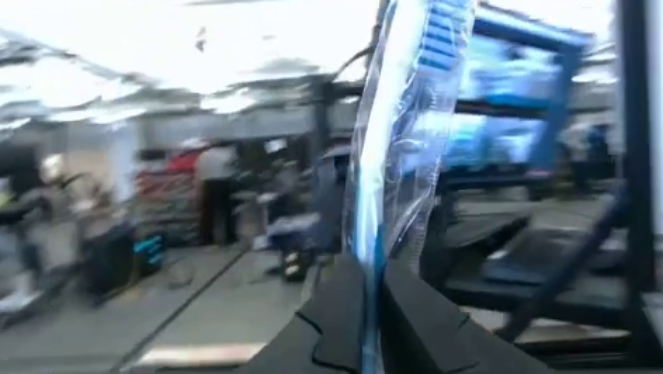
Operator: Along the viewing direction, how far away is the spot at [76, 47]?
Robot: 4344 mm
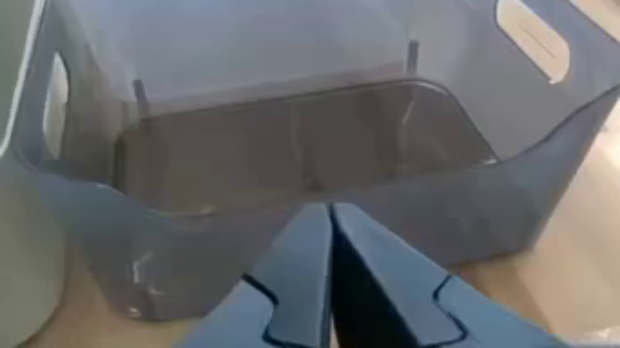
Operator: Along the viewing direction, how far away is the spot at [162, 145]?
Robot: 287 mm
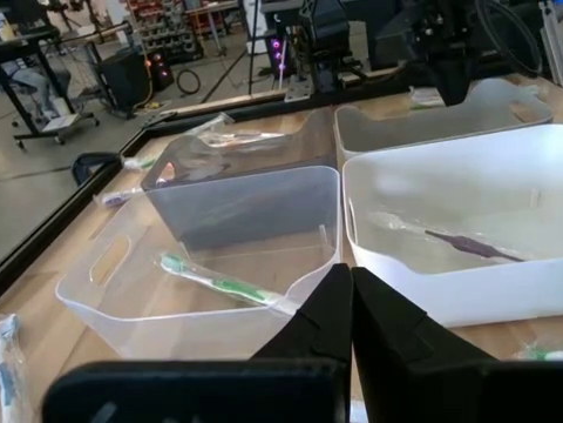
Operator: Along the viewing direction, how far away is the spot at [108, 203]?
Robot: 557 mm
